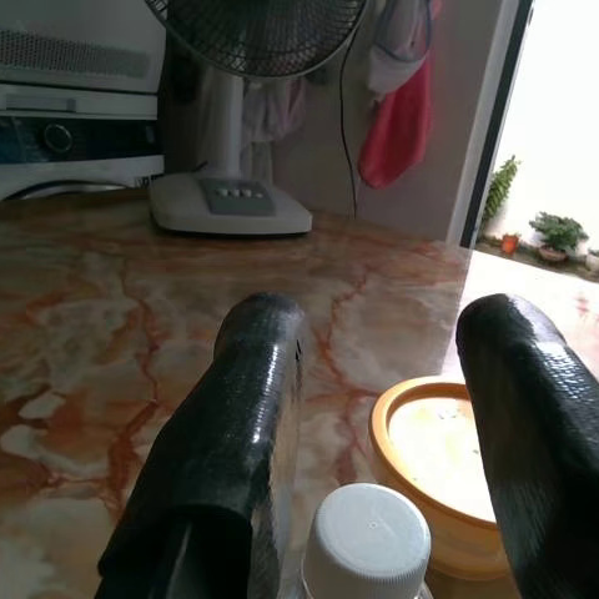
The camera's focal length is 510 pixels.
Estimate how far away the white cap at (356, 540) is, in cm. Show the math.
True size ≈ 2.9 cm
Edges: (307, 540), (429, 540)
Apparent size = 429 - 307 = 122 px
Depth = focal length · true size / apparent size = 510 · 2.9 / 122 = 12.1 cm
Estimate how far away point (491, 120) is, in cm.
104.5
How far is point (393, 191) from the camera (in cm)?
107.8
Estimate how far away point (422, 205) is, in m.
1.060
